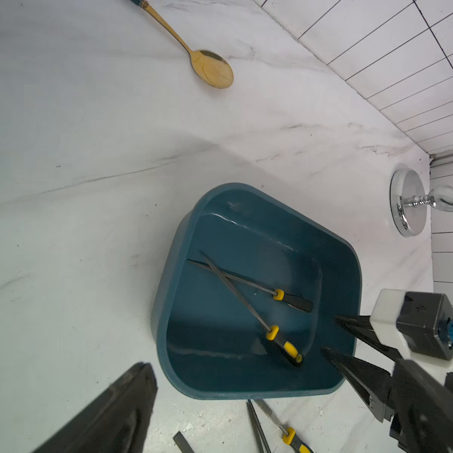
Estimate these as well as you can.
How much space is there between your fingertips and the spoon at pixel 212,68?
29.4 cm

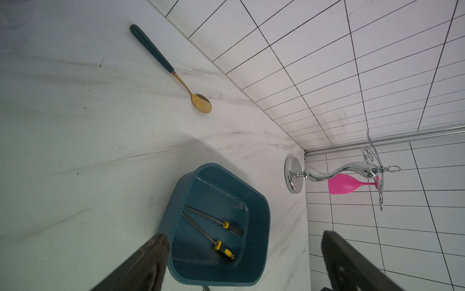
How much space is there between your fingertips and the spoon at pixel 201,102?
32.2 cm

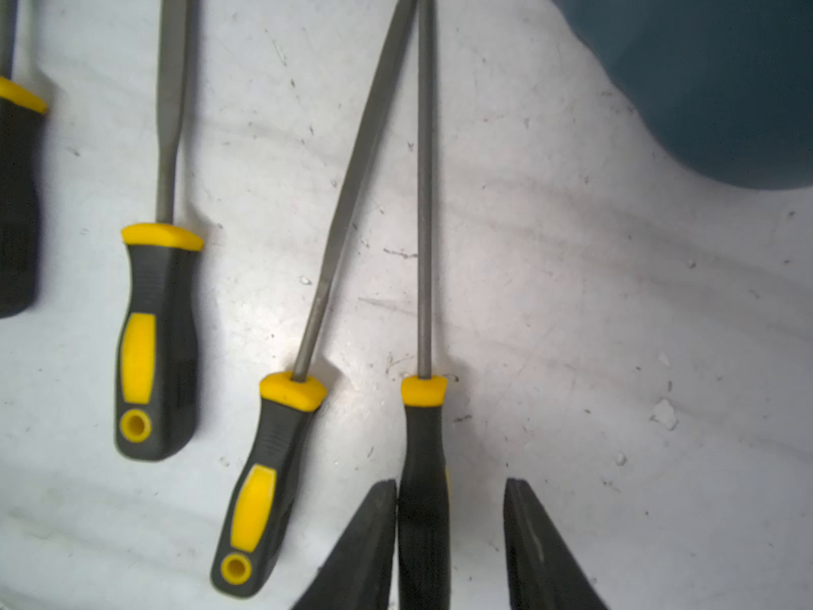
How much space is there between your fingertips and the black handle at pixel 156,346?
8.9 cm

